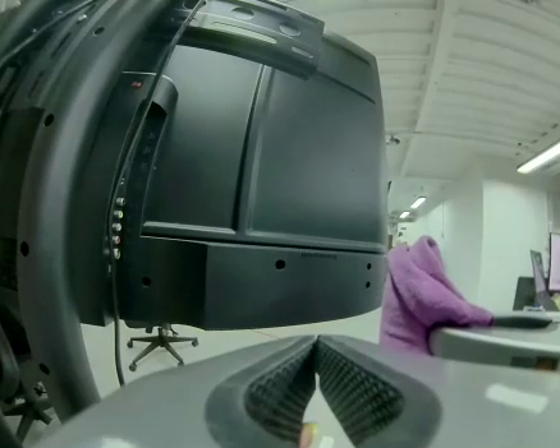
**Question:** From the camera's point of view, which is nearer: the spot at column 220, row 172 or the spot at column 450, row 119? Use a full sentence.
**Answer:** Weighing the spot at column 220, row 172 against the spot at column 450, row 119 for camera distance, the nearer is the spot at column 220, row 172.

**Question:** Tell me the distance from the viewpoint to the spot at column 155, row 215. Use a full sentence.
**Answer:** The spot at column 155, row 215 has a depth from the camera of 8.7 inches.

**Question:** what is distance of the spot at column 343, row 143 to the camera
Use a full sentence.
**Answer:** The camera sees the spot at column 343, row 143 at a depth of 12.6 inches.

